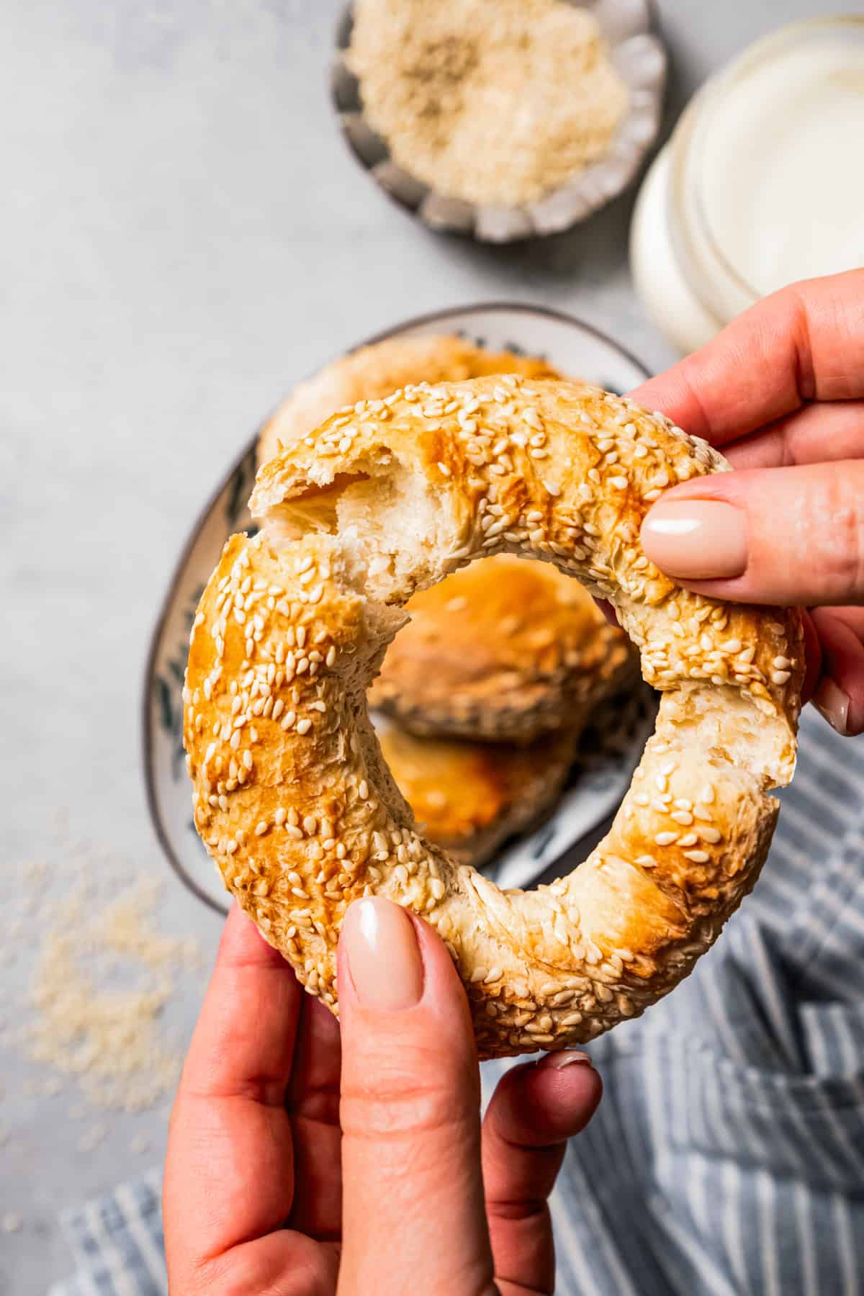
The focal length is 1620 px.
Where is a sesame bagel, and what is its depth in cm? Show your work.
Location: (340, 630)
Endpoints: (340, 412), (635, 1014)
Size in the image = √((635 − 340)² + (1014 − 412)²) = 670 px
Physical size ≈ 10.2 cm
Depth = focal length × physical size / size in the image = 1620 × 10.2 / 670 = 24.7 cm
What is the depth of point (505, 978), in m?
0.249
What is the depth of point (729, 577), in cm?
23.7
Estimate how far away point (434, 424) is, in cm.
24.2
